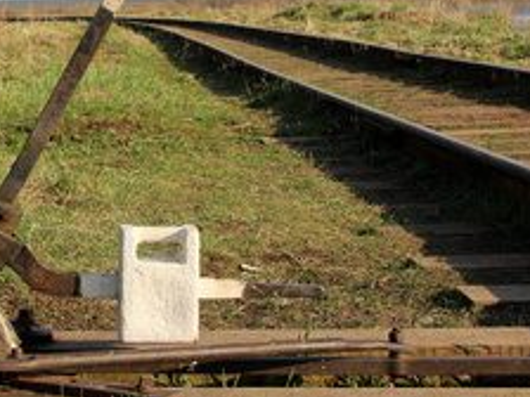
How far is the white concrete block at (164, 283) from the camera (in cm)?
346.9
